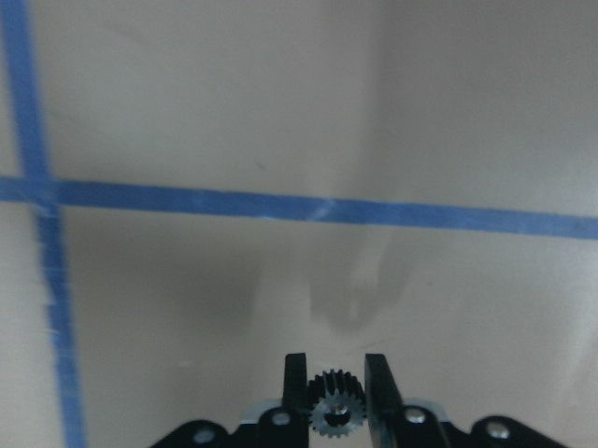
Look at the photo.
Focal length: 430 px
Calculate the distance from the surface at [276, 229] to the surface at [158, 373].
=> 7.7 centimetres
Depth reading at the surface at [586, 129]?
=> 15.4 centimetres
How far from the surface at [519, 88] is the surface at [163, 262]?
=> 14.0 centimetres
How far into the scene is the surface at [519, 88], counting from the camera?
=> 14.8 centimetres
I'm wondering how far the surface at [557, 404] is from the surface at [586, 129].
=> 12.0 centimetres
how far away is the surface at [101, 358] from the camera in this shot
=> 17.1 centimetres
